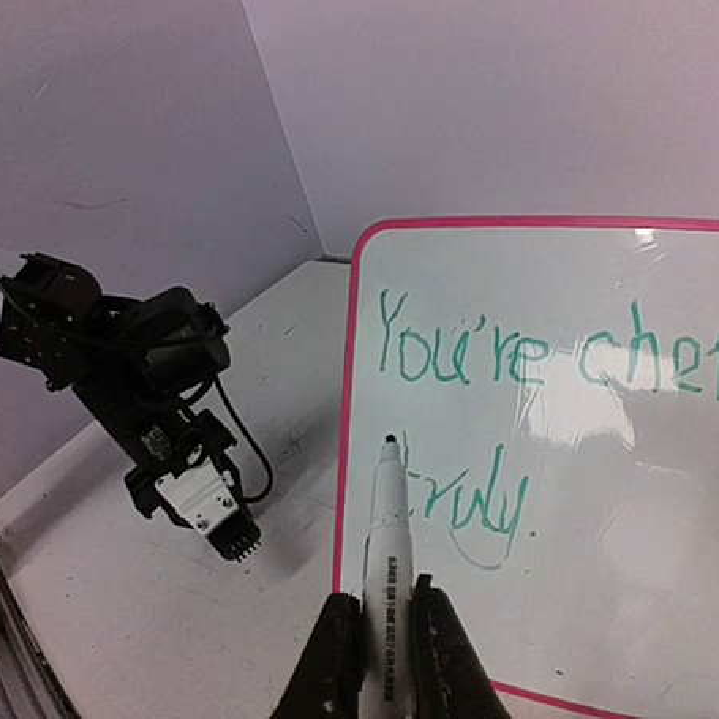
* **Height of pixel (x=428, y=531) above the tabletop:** 101 mm.
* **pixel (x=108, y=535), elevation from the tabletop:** 0 mm.
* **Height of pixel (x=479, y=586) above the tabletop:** 79 mm.
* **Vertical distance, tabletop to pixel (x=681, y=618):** 87 mm.
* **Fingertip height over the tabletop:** 274 mm.
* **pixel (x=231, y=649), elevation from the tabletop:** 0 mm.
